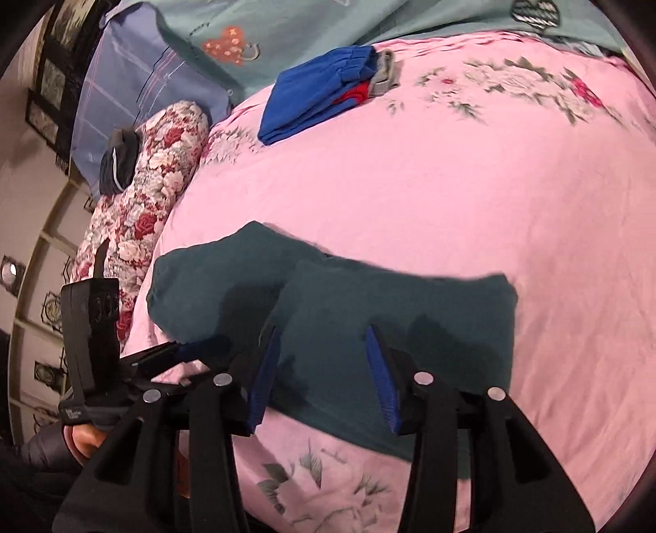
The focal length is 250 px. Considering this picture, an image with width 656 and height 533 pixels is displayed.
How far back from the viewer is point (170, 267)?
0.39m

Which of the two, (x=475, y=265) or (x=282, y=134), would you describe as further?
(x=282, y=134)

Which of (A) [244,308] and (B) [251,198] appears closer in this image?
(A) [244,308]

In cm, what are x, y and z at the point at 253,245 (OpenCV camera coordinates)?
(-8.3, -2.9, 29.3)

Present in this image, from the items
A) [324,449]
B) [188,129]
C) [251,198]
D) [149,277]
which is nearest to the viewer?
[324,449]

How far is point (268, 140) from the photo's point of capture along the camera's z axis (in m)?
0.41

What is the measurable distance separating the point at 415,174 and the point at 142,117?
42.17 inches

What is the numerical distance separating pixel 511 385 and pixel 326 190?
27.1 cm

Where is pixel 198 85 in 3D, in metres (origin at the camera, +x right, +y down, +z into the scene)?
(-0.373, -0.549, 0.532)

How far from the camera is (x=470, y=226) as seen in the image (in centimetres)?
18.3

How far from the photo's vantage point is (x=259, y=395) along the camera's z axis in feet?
0.26

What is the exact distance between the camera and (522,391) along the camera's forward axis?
0.11 metres

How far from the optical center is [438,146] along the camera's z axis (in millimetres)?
233

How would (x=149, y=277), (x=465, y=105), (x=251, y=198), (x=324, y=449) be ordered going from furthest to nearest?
1. (x=149, y=277)
2. (x=251, y=198)
3. (x=465, y=105)
4. (x=324, y=449)

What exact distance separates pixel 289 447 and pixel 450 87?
1.543ft

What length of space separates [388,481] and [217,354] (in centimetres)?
19.7

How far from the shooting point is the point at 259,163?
415 millimetres

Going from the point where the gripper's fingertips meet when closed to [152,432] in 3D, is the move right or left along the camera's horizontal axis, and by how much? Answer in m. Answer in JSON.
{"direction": "left", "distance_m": 0.050}

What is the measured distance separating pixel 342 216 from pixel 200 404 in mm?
228

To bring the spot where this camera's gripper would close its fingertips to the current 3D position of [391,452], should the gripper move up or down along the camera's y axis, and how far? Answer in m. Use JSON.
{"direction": "down", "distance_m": 0.082}

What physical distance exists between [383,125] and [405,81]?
126mm

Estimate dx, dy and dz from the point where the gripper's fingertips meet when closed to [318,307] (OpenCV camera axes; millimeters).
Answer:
(-5, -6, 71)

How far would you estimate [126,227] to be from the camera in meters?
0.49

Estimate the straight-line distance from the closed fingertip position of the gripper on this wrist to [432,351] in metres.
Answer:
0.07

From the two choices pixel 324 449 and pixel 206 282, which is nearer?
pixel 324 449

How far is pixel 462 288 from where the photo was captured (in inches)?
6.09

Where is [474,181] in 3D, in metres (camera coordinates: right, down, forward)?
(0.141, -0.083, 0.196)
